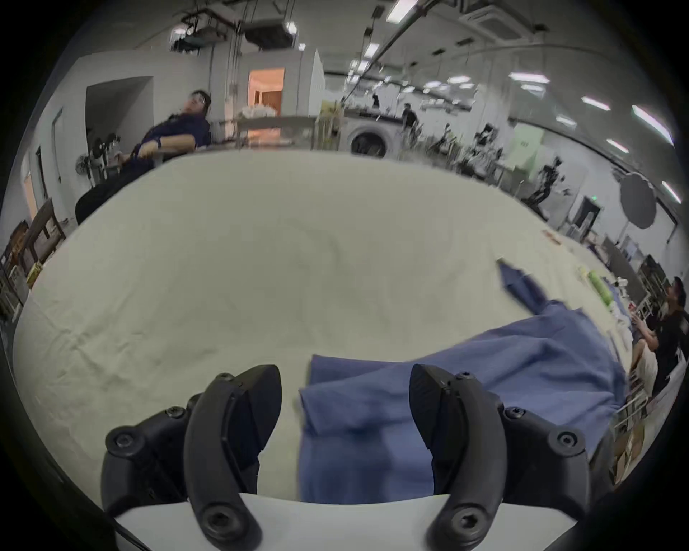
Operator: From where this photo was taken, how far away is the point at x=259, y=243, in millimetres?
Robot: 263 millimetres
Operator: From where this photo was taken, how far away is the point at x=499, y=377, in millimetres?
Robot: 152 millimetres
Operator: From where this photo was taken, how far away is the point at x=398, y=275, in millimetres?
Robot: 252 millimetres
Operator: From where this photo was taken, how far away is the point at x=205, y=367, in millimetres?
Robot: 134 millimetres
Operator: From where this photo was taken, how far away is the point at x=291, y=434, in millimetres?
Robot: 113 millimetres
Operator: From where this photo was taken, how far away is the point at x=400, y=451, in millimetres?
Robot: 105 millimetres
